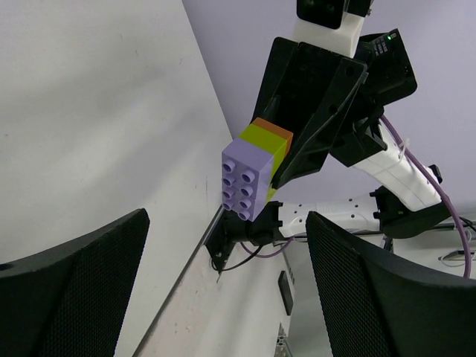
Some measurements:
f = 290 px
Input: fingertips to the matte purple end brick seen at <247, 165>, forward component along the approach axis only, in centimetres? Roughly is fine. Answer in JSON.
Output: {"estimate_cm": 5}
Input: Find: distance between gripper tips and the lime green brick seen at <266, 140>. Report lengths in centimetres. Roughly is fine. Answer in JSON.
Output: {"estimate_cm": 8}
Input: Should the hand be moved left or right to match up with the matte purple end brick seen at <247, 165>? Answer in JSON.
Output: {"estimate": "right"}
